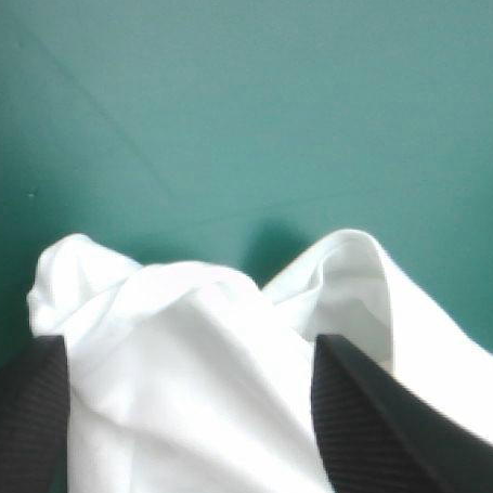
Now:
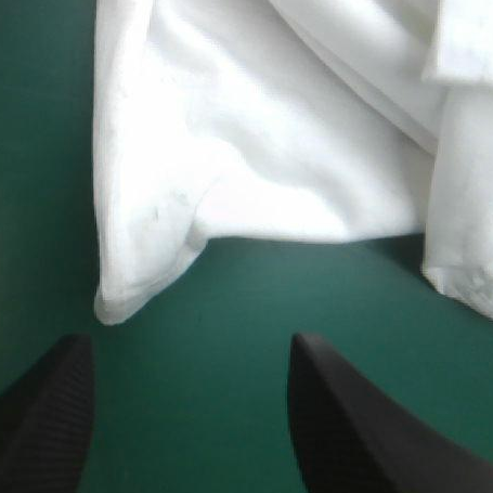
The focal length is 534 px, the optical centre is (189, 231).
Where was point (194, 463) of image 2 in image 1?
out of view
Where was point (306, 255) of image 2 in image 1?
out of view
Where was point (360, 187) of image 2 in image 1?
out of view
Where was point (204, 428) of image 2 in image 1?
out of view
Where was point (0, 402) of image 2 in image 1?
on the gripper
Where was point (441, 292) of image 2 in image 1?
out of view
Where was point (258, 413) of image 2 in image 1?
out of view
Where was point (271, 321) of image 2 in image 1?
out of view
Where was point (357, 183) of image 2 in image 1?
out of view
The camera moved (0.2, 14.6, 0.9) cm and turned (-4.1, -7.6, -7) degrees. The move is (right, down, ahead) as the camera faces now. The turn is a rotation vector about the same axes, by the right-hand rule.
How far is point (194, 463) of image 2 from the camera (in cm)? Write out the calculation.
In image 1: out of view, so can't triangulate
Estimated depth ≈ 21.7 cm
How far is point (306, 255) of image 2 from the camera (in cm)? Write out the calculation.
In image 1: out of view, so can't triangulate
Estimated depth ≈ 20.8 cm
